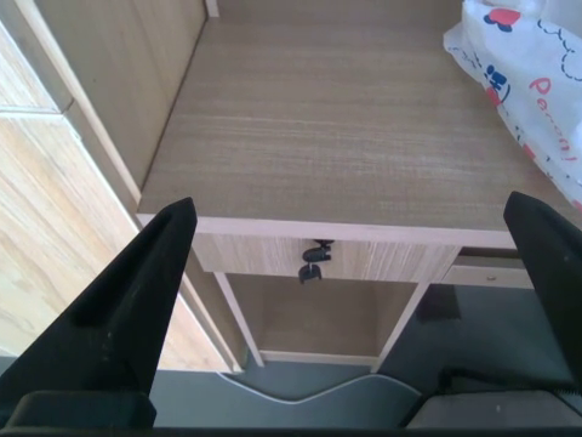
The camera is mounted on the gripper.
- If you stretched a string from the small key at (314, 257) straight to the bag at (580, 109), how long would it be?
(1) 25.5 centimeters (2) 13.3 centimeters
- 1
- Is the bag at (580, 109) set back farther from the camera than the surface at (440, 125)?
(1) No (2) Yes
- 1
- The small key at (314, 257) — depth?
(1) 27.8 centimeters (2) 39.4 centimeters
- 2
